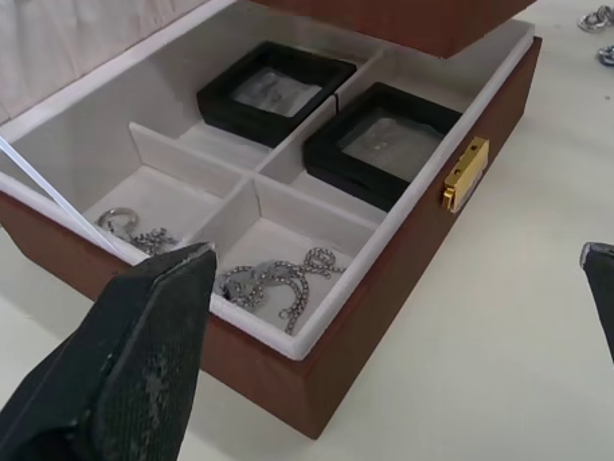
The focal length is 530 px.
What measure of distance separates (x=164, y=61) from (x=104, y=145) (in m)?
0.06

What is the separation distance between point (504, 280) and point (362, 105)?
0.410ft

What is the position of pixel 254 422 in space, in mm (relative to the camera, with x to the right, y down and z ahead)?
(-19, 72, 204)

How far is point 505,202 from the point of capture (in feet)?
0.87

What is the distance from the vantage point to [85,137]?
0.26 meters

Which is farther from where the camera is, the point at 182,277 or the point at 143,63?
the point at 143,63

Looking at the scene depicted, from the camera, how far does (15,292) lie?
0.847 feet

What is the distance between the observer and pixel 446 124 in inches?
11.01

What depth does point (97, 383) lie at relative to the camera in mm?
60

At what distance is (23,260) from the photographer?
0.883 feet

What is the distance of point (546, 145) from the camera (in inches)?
11.44

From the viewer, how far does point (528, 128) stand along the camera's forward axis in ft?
0.99

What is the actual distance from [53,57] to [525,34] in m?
0.24

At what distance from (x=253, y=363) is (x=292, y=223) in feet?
0.29

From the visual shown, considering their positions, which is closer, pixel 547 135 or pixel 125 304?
pixel 125 304

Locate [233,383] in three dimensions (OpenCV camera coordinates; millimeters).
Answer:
(-27, 58, 207)

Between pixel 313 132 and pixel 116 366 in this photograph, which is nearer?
pixel 116 366
